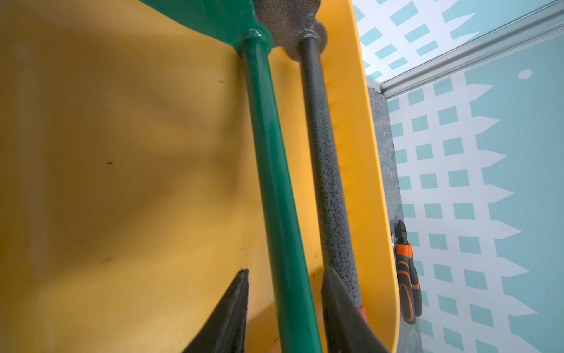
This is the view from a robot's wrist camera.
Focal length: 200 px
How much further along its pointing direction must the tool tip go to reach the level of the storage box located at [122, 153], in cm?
Approximately 4.9 centimetres.
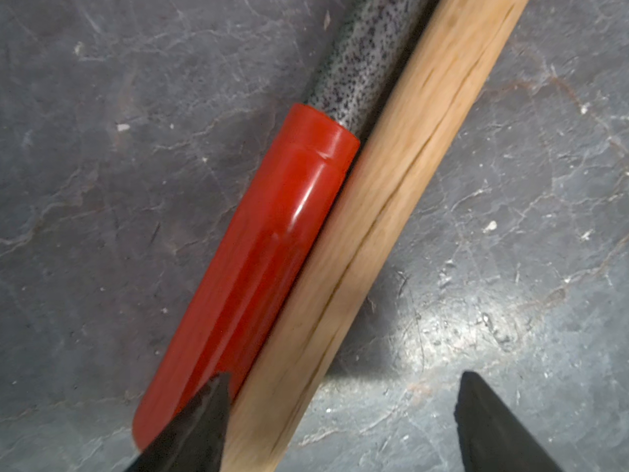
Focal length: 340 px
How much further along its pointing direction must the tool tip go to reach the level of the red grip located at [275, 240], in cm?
Approximately 2.2 centimetres.
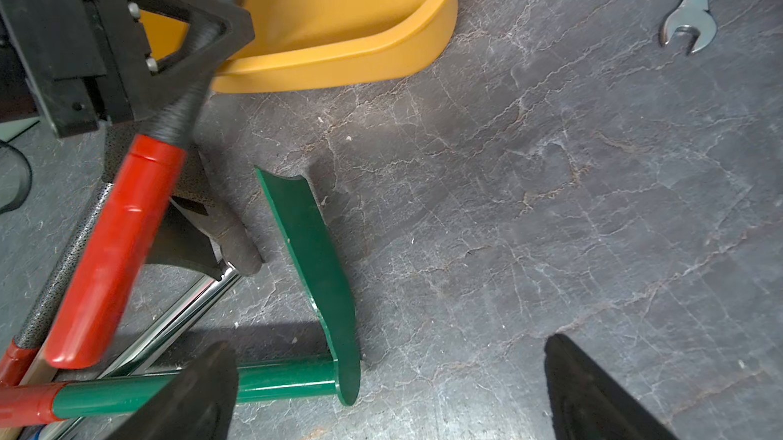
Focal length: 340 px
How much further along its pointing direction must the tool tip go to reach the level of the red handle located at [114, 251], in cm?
Approximately 6.0 centimetres.
